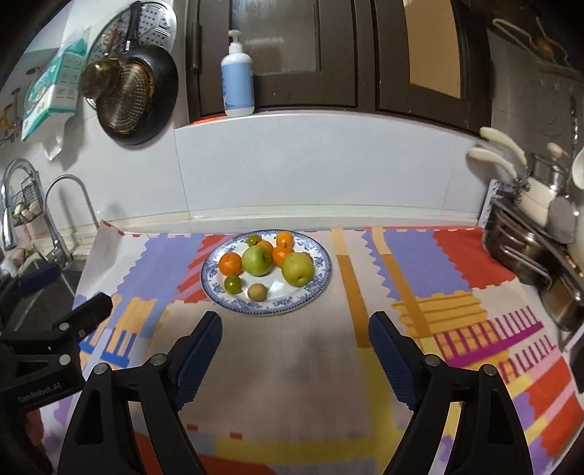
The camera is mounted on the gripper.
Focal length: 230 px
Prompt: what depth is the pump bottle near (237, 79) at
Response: 312mm

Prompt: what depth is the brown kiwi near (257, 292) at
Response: 311mm

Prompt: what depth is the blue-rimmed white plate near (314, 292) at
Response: 321mm

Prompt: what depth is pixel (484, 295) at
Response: 298mm

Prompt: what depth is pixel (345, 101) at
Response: 386mm

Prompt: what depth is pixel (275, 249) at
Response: 372mm

